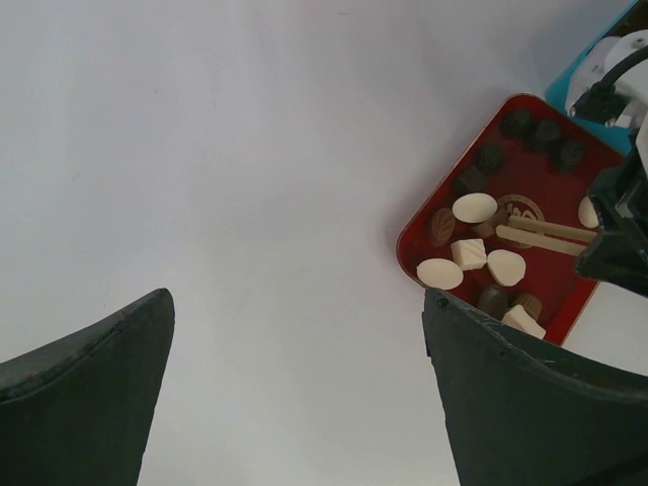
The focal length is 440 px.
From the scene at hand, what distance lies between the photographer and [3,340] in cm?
34.7

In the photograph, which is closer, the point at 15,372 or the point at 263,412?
the point at 15,372

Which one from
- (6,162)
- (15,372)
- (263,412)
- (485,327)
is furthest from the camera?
(6,162)

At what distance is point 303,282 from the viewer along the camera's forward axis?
1.280ft

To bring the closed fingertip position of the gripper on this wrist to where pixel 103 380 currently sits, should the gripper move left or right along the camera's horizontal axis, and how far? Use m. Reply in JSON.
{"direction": "left", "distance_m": 0.039}

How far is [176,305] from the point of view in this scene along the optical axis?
372mm

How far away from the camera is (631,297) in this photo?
424 millimetres

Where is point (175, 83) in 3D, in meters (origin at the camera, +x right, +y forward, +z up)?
(-0.150, 0.431, 0.161)

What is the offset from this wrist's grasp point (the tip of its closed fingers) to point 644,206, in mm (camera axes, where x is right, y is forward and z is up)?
(188, 102, 39)

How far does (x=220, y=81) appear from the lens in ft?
1.44

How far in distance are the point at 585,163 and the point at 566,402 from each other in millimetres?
458

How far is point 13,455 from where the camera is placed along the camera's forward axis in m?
0.06

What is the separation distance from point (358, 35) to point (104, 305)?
374 mm

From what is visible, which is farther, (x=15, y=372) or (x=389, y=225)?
(x=389, y=225)

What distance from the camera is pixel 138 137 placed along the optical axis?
411 mm

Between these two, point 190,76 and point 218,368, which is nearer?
point 218,368

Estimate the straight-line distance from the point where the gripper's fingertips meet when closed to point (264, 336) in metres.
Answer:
0.24

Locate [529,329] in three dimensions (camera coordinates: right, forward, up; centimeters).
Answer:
(17.5, 38.0, -7.4)

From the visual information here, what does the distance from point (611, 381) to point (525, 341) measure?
26 mm

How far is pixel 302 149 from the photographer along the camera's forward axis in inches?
16.78

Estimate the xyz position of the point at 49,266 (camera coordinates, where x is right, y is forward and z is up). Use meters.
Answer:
(-0.242, 0.368, -0.021)

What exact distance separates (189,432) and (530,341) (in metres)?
0.32

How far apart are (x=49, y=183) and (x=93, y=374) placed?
1.227 ft

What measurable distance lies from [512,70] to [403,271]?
0.869 ft

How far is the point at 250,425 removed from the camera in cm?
35.2

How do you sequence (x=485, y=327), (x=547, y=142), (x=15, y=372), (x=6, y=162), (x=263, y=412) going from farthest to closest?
(x=547, y=142) > (x=6, y=162) > (x=263, y=412) > (x=485, y=327) > (x=15, y=372)

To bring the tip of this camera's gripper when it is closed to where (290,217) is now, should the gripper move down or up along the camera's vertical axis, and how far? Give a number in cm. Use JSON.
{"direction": "up", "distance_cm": 4.3}
